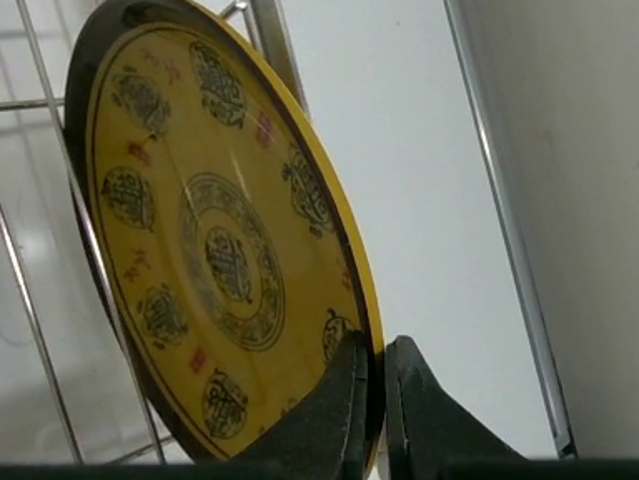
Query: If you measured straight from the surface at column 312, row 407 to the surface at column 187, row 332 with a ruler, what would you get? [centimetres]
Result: 12.2cm
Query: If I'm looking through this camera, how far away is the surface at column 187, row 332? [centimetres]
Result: 21.4cm
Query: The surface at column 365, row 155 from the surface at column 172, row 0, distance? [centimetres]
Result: 21.0cm
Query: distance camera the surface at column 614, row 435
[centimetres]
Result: 47.3cm
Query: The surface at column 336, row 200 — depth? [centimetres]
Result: 13.6cm
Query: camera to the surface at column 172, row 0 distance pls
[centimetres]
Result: 16.9cm
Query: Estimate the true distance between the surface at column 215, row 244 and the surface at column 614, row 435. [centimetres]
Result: 40.4cm
